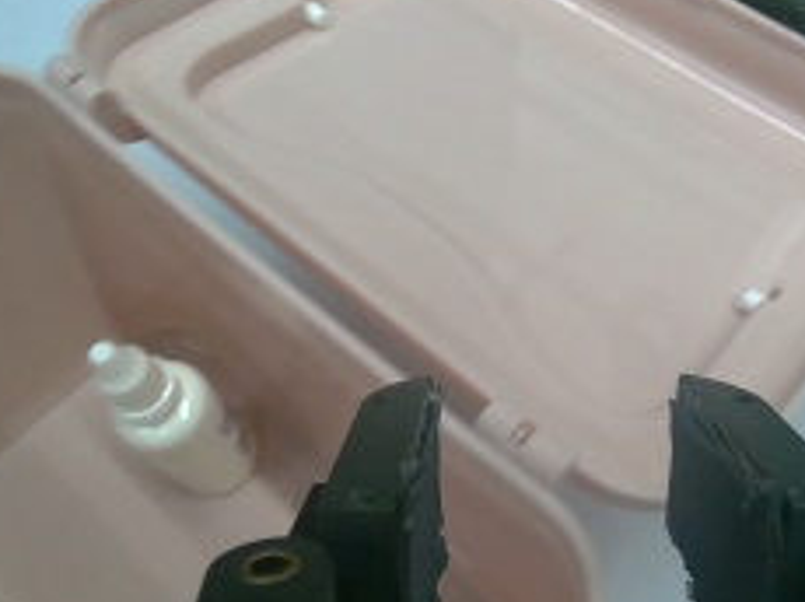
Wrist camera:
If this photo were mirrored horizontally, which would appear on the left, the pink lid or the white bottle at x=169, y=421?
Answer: the pink lid
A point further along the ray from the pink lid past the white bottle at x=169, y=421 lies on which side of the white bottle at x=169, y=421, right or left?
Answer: left
